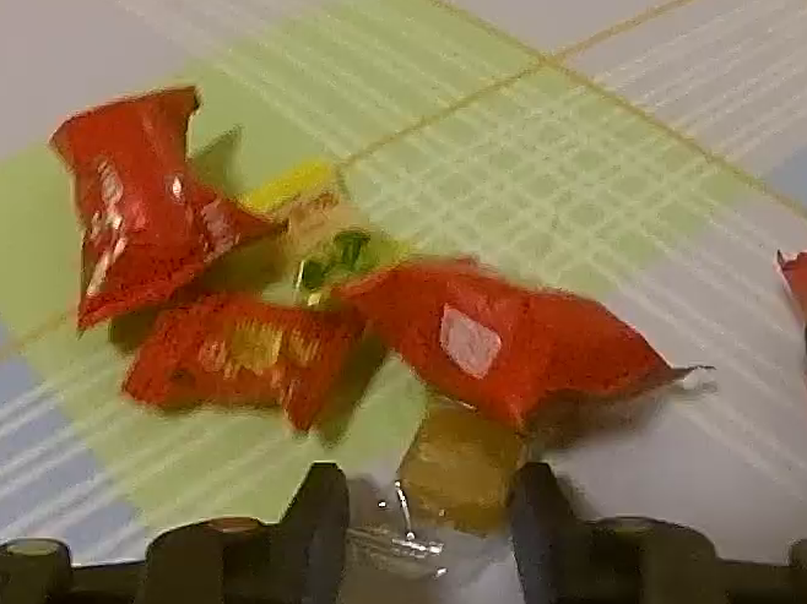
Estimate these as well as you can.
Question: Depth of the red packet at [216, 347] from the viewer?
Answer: 7.1 in

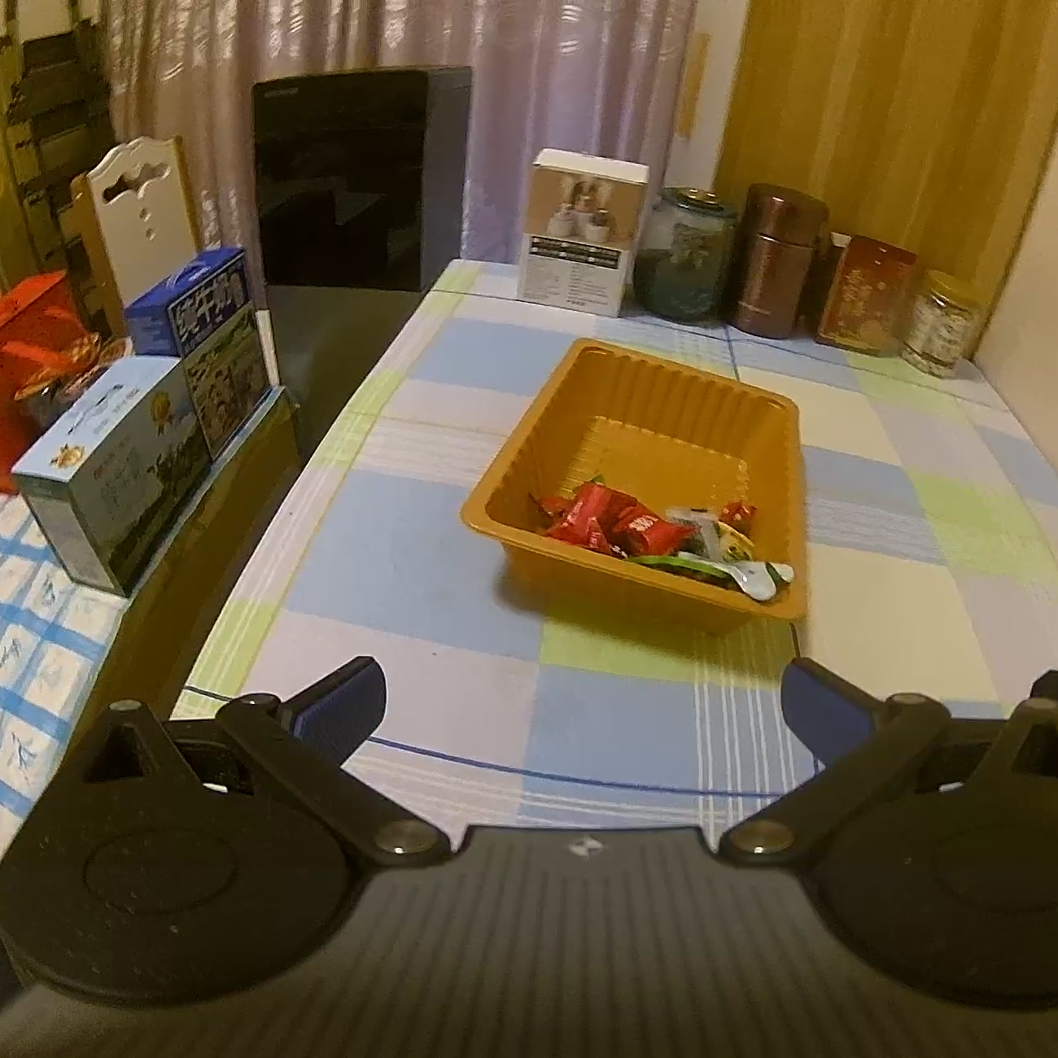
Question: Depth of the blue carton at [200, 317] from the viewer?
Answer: 28.7 in

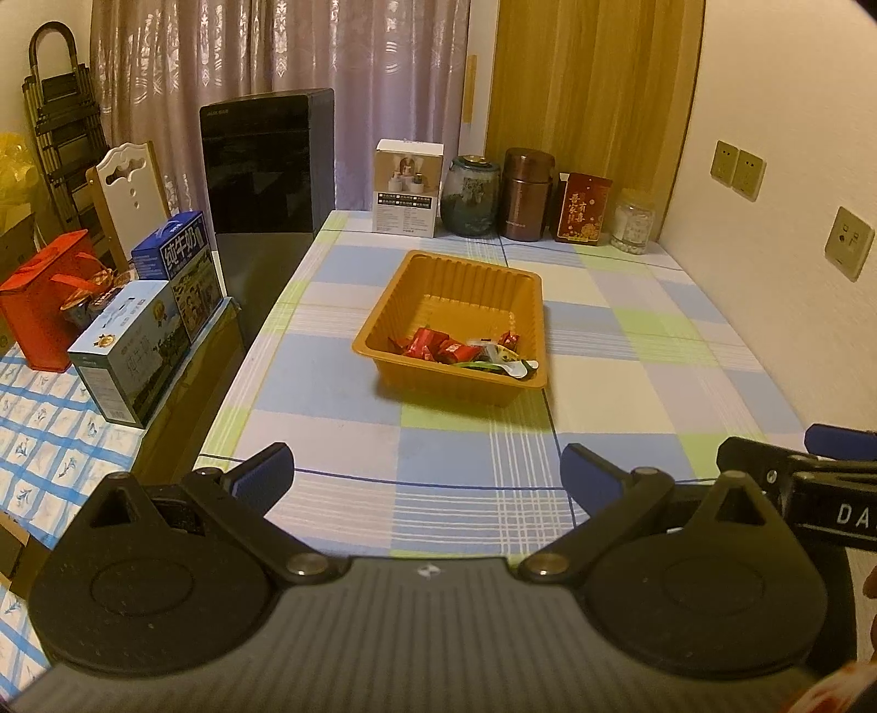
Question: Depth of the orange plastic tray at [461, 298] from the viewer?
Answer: 25.5 in

